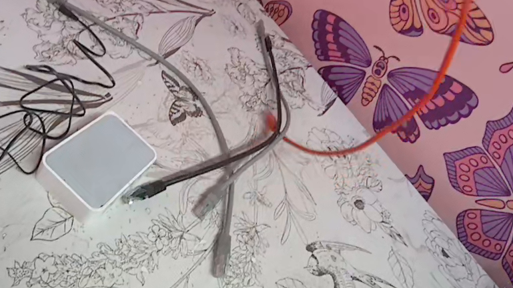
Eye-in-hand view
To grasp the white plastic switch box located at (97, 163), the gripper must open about 3 inches.
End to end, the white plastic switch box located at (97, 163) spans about 4 inches.
